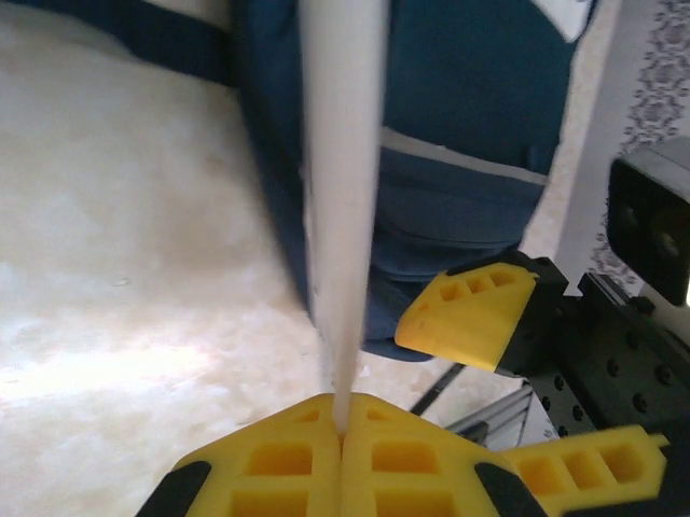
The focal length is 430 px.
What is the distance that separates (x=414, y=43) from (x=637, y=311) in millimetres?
162

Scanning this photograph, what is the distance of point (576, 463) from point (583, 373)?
7.0 cm

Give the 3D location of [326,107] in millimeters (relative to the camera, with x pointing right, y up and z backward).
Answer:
(-5, 72, -196)

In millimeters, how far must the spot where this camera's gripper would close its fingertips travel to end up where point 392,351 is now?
231

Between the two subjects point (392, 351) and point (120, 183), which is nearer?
point (120, 183)

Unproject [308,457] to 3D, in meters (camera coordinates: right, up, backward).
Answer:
(-0.005, -0.033, -0.072)

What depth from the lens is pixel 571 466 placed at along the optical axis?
0.124 m

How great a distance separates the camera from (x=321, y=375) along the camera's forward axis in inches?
12.46

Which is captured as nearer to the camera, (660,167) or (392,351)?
(660,167)

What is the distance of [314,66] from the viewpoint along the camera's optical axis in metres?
0.191

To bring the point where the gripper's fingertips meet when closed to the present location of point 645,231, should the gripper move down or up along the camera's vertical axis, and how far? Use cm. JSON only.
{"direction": "up", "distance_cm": 4.5}

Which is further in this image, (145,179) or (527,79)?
(527,79)

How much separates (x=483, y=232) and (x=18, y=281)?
0.281 meters

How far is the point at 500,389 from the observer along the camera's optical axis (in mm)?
632

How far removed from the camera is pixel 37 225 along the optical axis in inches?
6.51

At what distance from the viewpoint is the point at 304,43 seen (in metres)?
0.189

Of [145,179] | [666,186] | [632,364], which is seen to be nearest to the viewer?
[666,186]

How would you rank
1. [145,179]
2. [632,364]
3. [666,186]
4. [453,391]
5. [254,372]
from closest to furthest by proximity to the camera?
[666,186] < [632,364] < [145,179] < [254,372] < [453,391]

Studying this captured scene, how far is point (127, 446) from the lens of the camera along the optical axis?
21.4cm

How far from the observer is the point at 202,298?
227 millimetres

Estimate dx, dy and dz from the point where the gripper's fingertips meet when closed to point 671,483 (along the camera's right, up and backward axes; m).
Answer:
(0.088, -0.025, -0.019)

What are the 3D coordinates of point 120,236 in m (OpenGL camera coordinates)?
(-0.098, 0.012, -0.189)

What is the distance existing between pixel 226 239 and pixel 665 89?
2.519 feet

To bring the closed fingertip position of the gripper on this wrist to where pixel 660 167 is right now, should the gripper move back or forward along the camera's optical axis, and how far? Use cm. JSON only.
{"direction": "forward", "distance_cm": 3.8}

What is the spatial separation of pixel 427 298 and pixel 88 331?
6.04 inches

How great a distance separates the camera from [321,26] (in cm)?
18.3

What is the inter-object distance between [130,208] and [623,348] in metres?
0.212
